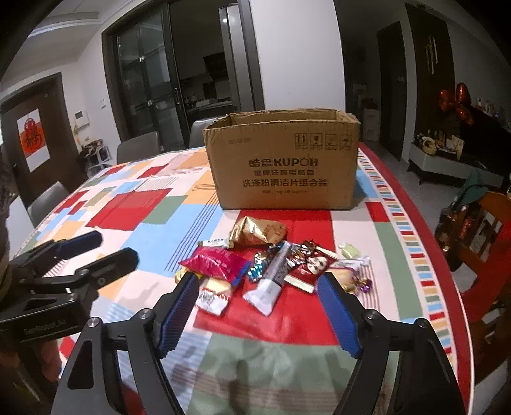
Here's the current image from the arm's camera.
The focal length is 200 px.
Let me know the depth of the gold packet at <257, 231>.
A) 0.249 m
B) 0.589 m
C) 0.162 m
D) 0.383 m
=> A
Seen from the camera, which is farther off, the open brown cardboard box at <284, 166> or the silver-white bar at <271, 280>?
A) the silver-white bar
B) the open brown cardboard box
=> B
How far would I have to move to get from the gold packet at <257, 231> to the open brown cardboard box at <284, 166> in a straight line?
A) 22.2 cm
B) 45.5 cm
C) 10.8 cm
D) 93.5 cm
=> C
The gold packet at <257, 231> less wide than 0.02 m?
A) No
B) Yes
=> A
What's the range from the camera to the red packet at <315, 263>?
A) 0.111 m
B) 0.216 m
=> B
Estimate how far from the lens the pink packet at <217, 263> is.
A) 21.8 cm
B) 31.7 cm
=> A
